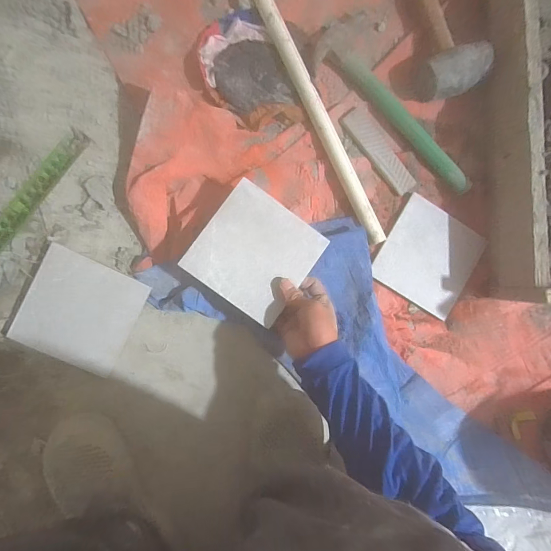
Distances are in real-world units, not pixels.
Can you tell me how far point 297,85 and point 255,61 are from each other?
0.071m

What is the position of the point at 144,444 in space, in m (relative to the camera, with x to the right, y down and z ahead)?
(-0.194, 0.251, 0.506)

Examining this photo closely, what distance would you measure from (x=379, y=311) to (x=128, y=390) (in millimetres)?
391

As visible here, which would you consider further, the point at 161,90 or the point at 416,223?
the point at 416,223

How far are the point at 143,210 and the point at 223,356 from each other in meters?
0.241

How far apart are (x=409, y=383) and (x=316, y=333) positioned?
221mm

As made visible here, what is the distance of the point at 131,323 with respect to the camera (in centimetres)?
49.7

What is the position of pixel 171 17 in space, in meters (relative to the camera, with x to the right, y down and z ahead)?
(-0.150, -0.374, 0.493)

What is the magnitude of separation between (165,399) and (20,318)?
23.3 cm

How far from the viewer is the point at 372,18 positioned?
524mm

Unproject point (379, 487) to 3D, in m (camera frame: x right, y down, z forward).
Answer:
(0.104, 0.212, 0.341)

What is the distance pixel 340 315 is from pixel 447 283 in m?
0.181

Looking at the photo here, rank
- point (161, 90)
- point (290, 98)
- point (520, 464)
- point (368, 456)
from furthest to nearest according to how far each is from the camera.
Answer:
point (520, 464), point (290, 98), point (161, 90), point (368, 456)

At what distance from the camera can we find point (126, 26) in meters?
0.489

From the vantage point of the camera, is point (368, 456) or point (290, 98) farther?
point (290, 98)

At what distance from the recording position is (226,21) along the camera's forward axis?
1.618 ft

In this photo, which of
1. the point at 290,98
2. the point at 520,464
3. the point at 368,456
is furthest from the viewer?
the point at 520,464

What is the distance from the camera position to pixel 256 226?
45.9cm

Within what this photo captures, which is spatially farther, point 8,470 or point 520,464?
point 520,464

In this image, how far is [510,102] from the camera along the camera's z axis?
48.5cm

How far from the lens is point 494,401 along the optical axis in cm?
54.6

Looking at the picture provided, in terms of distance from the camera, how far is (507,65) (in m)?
0.485

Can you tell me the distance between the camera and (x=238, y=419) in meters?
0.495
